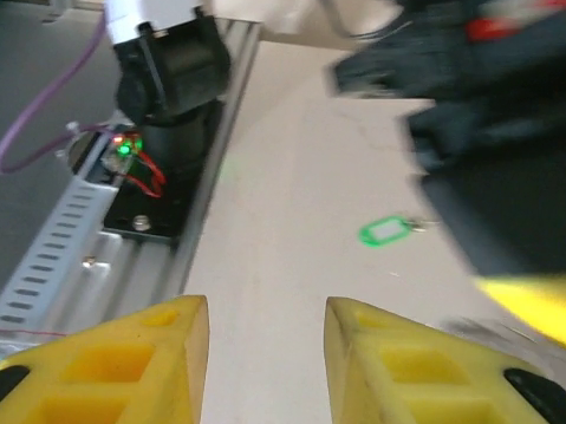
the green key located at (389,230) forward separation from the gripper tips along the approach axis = 26.6 cm.
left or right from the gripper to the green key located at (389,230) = Right.
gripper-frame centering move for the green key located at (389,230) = Right: 10.8 cm, then down: 17.3 cm.
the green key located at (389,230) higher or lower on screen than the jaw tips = Higher.
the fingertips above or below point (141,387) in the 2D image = Above.
